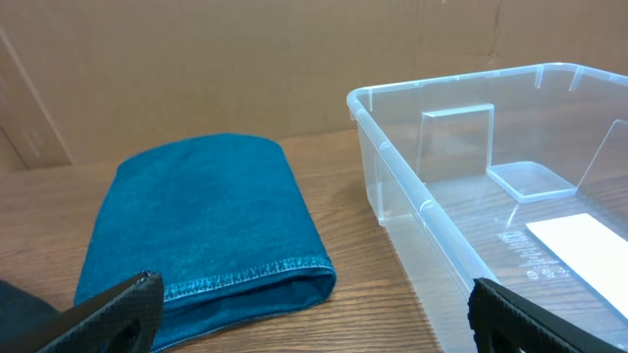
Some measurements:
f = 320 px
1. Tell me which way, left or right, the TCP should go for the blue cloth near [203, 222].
Left
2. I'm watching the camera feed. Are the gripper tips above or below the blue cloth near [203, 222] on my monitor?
Below
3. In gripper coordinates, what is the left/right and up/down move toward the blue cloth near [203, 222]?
10.7cm left, then 10.0cm down
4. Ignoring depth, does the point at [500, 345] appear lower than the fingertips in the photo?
Yes
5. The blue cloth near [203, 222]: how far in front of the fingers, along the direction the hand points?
18.3cm
